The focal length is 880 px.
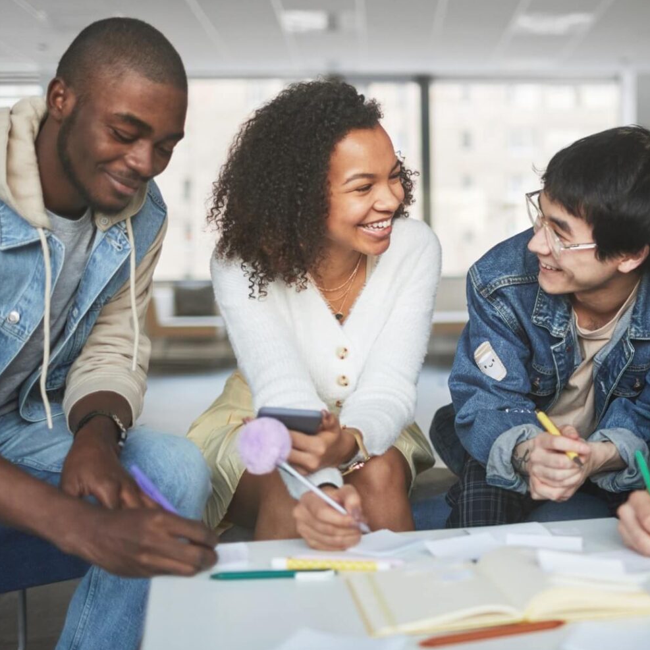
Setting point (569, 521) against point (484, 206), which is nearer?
point (569, 521)

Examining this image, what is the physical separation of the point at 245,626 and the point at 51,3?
6.87 metres

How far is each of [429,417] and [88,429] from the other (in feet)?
13.0

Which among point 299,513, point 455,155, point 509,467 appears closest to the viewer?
point 299,513

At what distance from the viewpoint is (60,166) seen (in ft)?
5.63

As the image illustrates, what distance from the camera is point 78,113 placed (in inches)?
65.2

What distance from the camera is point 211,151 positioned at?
10505 millimetres

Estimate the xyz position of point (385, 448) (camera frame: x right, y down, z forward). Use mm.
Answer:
(123, 251, 1788)

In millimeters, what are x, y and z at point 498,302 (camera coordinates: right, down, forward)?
(387, -50, 1968)

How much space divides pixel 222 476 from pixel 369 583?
3.14 ft

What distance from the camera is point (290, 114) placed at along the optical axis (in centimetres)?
204

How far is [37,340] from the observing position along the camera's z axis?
1767 millimetres

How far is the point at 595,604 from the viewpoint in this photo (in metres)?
0.95

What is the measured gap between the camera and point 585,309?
6.45ft

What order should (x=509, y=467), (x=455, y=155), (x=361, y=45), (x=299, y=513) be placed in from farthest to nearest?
1. (x=455, y=155)
2. (x=361, y=45)
3. (x=509, y=467)
4. (x=299, y=513)

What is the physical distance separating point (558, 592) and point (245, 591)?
356 millimetres

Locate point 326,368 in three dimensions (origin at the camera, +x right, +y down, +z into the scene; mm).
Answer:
(4, 99, 2009)

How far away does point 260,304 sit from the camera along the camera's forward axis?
1970 millimetres

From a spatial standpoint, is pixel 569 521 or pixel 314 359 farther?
pixel 314 359

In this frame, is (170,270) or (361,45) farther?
(170,270)

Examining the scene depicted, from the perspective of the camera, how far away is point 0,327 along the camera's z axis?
5.57 feet

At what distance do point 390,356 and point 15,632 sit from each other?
128 cm

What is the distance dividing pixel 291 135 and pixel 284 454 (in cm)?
102
